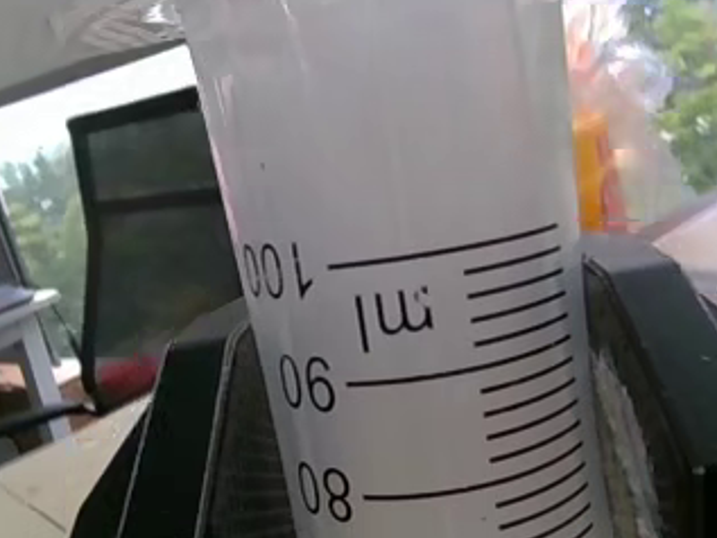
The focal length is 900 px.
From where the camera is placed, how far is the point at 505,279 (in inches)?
3.11

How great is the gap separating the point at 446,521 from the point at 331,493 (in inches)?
0.43

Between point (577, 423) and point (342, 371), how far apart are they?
0.023 metres

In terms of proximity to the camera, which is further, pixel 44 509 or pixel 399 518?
pixel 44 509

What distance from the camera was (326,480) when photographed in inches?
3.29

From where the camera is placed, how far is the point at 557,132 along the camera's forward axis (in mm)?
82

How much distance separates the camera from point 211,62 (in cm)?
8.1

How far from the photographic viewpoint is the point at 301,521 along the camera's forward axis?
8.6 cm

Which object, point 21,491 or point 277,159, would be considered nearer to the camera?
point 277,159

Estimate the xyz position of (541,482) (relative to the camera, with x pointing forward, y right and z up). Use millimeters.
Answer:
(84, 17, -20)

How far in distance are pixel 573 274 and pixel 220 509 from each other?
0.039 m

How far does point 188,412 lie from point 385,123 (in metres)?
0.030

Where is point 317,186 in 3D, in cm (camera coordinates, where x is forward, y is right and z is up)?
(7.7, -0.3, 0.7)

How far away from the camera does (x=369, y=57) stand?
7.5 centimetres

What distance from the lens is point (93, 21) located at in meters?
0.089

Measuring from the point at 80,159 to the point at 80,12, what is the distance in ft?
3.791

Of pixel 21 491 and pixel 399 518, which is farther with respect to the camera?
pixel 21 491

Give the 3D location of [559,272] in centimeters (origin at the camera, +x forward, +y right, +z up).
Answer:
(8.2, 1.8, 0.0)

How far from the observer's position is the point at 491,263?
7.9 cm

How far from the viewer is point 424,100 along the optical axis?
7.6cm
